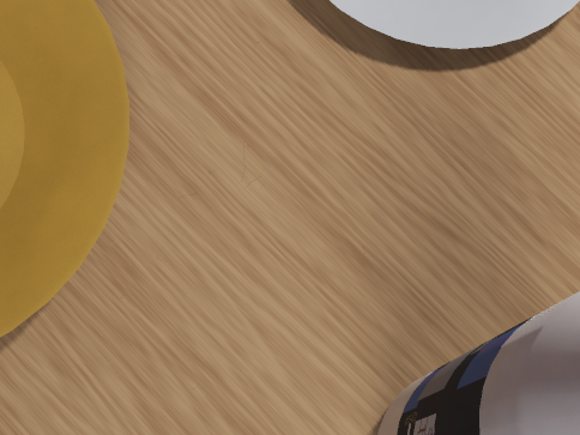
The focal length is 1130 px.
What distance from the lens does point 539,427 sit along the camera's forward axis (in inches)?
11.21

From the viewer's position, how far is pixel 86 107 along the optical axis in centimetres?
47.7

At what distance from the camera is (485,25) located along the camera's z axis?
0.51 meters

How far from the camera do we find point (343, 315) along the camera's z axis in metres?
0.48

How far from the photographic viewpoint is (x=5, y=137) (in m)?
0.48

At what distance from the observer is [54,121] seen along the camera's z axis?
0.48 metres

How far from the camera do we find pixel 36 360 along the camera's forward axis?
1.515ft

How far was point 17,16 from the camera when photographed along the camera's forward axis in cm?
49.0

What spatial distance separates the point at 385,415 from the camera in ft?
1.55
